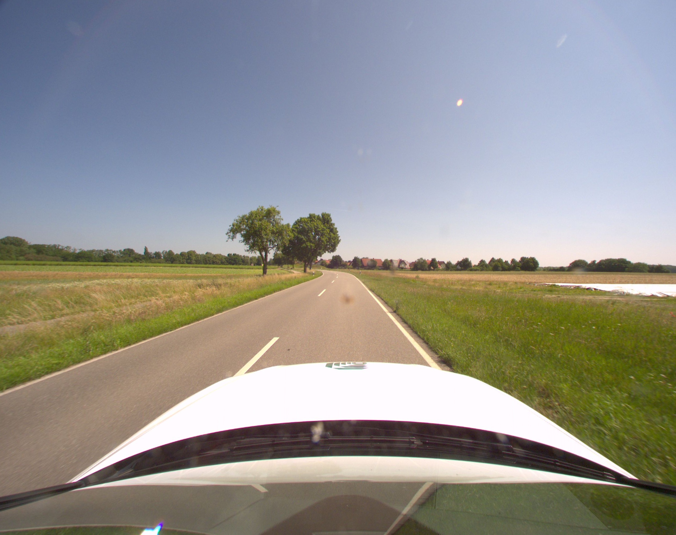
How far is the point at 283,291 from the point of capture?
1664 cm

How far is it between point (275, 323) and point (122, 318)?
4355 mm

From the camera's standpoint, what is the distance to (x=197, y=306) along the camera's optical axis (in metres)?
8.87

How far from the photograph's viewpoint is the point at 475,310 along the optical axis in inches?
268

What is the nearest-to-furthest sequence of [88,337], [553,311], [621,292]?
[88,337] < [553,311] < [621,292]

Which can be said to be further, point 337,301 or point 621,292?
point 621,292

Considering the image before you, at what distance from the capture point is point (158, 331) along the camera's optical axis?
6181 millimetres

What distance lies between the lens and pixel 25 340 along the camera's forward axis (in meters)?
5.05

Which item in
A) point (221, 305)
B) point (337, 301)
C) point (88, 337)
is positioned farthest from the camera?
point (337, 301)

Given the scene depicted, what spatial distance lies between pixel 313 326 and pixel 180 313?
16.0 ft

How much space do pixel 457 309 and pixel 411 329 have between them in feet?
8.44

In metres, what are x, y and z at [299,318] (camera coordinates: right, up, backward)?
(-1.28, -1.56, -7.57)

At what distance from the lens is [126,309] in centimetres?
884

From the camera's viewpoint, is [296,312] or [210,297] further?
[210,297]

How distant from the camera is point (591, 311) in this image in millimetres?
8230

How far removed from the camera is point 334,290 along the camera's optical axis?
17023mm

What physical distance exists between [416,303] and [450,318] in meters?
2.08

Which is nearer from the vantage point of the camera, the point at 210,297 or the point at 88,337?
the point at 88,337

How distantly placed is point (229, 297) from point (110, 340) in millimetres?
6350

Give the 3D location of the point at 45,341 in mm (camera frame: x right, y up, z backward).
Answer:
(-6248, -1551, -5311)

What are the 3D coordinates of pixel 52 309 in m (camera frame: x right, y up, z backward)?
(-13.67, -2.03, -11.89)

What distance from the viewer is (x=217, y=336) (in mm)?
5812

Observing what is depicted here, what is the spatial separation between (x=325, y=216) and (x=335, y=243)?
5374mm
